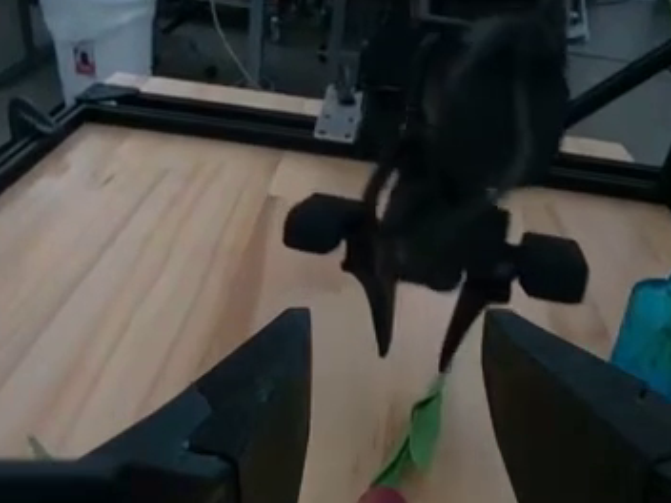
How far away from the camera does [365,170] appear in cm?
74.2

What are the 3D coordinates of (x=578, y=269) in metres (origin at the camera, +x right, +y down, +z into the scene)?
(0.143, 0.011, 0.360)

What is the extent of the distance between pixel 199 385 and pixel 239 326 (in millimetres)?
420

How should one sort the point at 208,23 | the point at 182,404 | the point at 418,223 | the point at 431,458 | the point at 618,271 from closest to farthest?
the point at 182,404
the point at 418,223
the point at 431,458
the point at 618,271
the point at 208,23

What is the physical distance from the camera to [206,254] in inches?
22.18

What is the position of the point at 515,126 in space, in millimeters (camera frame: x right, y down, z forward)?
(82, -57, 276)

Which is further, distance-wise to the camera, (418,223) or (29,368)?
(29,368)

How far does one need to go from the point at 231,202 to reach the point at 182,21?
3.17 meters

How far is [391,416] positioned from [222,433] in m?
0.38

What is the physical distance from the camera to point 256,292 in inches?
20.72

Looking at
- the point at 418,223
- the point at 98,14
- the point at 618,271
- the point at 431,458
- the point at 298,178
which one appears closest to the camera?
the point at 418,223

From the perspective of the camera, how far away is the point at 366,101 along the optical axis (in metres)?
0.73

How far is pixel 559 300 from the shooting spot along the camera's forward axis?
36.0 cm

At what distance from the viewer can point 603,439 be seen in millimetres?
67

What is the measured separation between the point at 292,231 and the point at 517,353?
32.0 centimetres

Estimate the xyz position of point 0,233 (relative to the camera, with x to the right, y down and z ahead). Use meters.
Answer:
(-0.301, -0.016, 0.558)

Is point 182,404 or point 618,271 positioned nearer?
point 182,404

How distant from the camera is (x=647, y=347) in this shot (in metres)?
0.44

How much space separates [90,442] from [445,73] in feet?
1.00

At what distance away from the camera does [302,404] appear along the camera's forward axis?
0.09 meters

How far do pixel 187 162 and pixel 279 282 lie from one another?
0.24 m

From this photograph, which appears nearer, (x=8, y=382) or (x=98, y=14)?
(x=8, y=382)

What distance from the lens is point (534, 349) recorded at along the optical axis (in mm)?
88
